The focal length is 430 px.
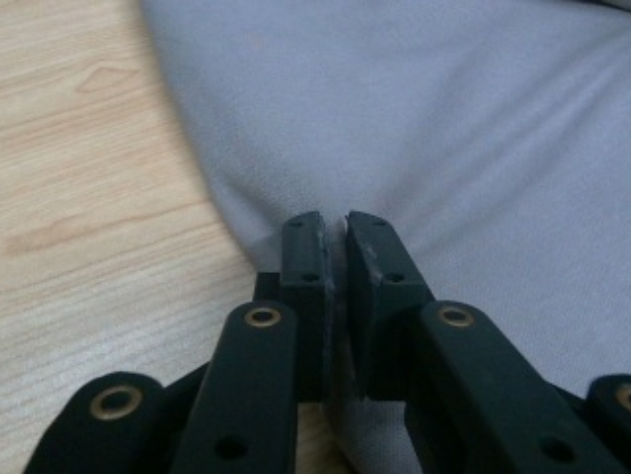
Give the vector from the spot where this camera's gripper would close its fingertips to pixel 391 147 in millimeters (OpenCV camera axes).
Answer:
(18, -33, 11)

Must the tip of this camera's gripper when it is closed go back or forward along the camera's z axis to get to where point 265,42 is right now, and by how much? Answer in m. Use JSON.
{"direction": "forward", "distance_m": 0.036}

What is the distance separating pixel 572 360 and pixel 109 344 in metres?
0.106

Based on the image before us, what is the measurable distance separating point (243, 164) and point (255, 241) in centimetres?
2.3

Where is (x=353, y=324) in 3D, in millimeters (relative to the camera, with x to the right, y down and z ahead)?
(8, 18, 86)

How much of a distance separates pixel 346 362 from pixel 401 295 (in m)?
0.022

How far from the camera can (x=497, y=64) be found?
0.156 meters

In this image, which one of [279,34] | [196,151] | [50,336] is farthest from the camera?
[279,34]

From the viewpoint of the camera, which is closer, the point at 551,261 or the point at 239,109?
the point at 551,261

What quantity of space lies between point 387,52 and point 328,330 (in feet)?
0.381

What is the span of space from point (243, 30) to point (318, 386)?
129mm

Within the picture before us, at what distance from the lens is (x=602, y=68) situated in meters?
0.159

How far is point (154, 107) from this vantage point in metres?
0.143

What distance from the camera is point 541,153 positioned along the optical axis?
130 millimetres

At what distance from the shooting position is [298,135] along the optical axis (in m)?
0.122

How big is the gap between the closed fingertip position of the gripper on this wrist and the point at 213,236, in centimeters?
3.3

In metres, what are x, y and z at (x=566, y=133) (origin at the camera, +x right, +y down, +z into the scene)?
(0.078, -0.032, 0.136)

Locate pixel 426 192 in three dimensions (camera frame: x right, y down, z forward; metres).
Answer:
(0.029, -0.012, 0.115)

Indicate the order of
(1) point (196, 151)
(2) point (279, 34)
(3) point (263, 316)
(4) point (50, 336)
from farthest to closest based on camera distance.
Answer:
(2) point (279, 34) → (1) point (196, 151) → (4) point (50, 336) → (3) point (263, 316)

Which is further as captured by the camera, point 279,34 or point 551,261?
point 279,34

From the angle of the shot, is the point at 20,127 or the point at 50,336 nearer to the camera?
the point at 50,336

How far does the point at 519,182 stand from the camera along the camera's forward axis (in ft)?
0.398

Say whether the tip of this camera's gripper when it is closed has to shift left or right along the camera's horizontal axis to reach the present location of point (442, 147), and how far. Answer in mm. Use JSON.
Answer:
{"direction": "right", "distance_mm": 33}

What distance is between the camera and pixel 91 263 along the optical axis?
113 millimetres

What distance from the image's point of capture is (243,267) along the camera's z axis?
111mm

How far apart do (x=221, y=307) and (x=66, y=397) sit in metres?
0.041

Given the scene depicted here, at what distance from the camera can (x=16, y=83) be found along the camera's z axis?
0.146m
